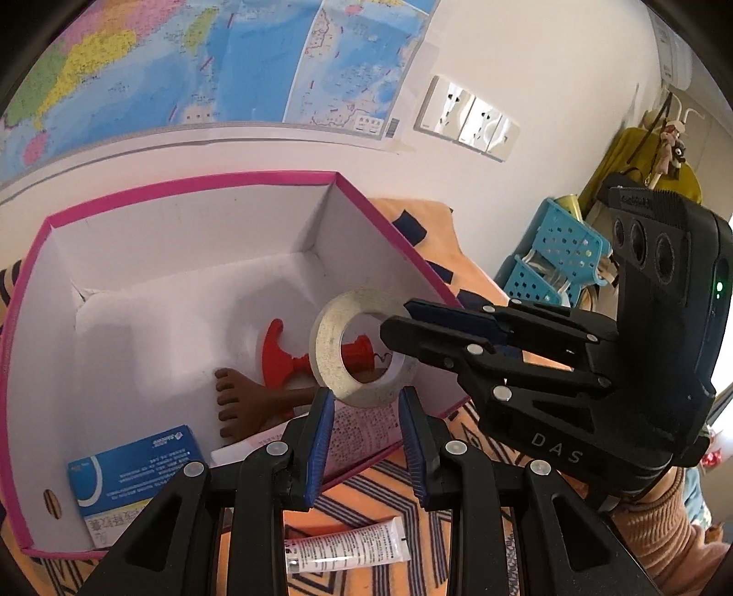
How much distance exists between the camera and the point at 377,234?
0.23m

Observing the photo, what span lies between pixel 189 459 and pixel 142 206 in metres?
0.20

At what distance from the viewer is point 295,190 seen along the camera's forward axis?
0.25 metres

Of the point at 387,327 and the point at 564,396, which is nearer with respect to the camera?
the point at 564,396

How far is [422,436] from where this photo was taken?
8.5cm

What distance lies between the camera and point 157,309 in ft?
0.69

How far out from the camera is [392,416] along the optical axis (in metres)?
0.18

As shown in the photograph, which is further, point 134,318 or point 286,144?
point 286,144

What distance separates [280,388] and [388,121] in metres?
0.32

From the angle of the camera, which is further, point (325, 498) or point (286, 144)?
point (286, 144)

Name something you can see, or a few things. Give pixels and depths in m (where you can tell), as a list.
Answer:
- small white tube [348,548]: 0.138 m
- grey-white tape roll [328,353]: 0.127 m
- blue carton [138,468]
- brown foot-shaped scratcher [248,399]: 0.178 m
- printed white pack [358,431]
- pink box [193,184]: 0.183 m

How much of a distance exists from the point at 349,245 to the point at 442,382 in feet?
0.51

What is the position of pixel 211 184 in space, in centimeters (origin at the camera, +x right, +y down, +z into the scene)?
(-13.3, -11.8, 19.4)

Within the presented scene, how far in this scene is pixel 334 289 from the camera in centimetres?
30.0

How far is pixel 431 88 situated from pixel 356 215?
22.4 cm

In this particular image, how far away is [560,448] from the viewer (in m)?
0.07

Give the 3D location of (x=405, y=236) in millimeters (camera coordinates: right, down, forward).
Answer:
(57, -126, 401)

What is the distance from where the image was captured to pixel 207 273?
256 millimetres
